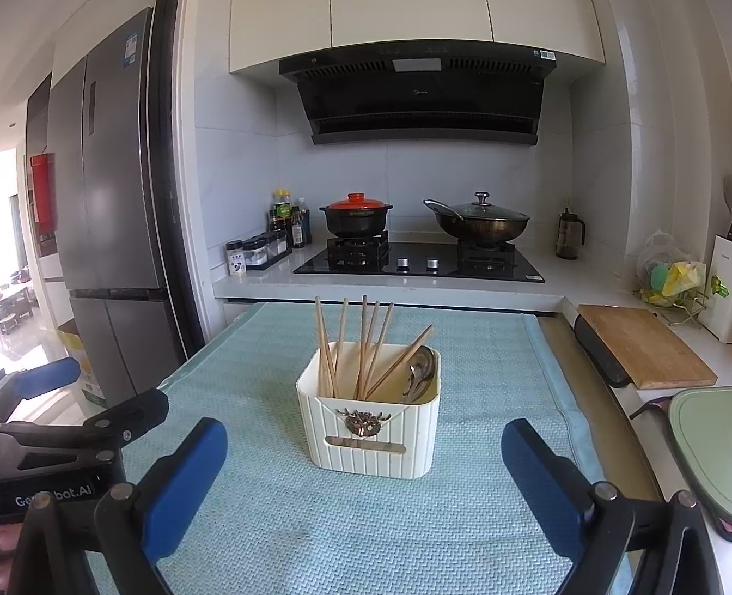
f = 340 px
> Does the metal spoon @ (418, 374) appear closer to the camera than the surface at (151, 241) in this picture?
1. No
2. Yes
2
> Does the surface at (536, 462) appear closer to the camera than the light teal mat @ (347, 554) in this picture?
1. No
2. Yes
2
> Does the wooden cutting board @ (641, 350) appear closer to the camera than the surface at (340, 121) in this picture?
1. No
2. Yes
2
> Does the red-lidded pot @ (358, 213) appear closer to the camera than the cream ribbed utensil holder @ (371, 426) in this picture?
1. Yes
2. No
2
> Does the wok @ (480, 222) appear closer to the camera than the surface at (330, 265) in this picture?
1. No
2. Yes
2
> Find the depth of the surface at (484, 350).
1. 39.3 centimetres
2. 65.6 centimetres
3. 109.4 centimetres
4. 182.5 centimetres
2
